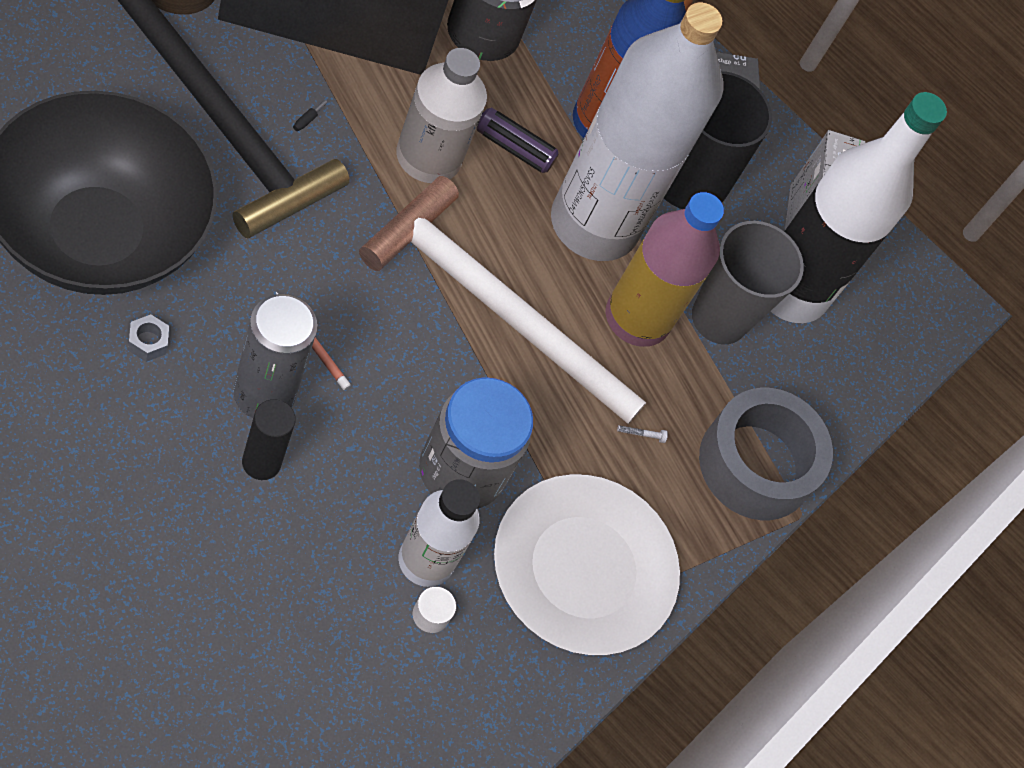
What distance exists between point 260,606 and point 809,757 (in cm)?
117.1

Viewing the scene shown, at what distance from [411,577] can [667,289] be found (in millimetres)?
333

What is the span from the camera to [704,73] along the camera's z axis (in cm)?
150.8

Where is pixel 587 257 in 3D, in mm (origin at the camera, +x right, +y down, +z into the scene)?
(70, -118, 1723)

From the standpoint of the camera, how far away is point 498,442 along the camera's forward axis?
4.891 feet

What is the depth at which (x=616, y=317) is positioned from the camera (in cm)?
168.0

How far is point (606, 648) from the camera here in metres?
1.538

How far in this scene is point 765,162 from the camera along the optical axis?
1828 millimetres

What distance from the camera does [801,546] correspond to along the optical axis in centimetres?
259.6

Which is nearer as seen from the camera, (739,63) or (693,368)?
(693,368)

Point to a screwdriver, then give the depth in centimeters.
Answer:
(517, 140), 173.4 centimeters

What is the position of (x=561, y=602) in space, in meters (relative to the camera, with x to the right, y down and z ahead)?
(0.042, 0.184, 1.558)

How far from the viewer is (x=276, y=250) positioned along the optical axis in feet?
5.413

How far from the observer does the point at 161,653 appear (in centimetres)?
146.2

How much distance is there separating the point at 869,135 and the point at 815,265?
1362 mm

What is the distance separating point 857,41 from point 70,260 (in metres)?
1.794

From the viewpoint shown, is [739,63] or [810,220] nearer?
[810,220]
